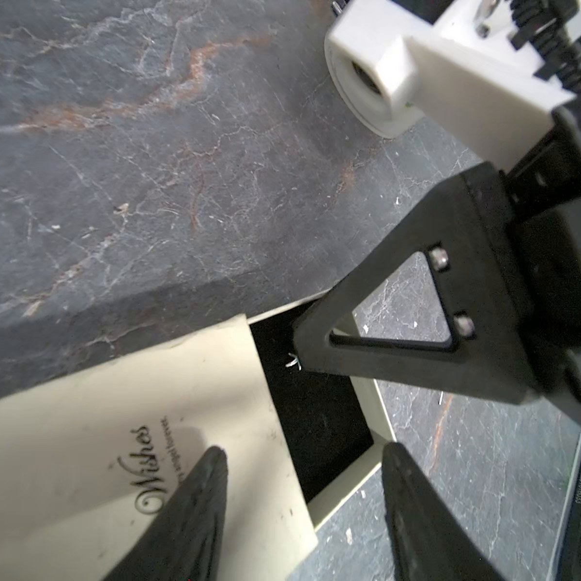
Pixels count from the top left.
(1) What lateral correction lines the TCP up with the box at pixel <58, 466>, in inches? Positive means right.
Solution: -2.3
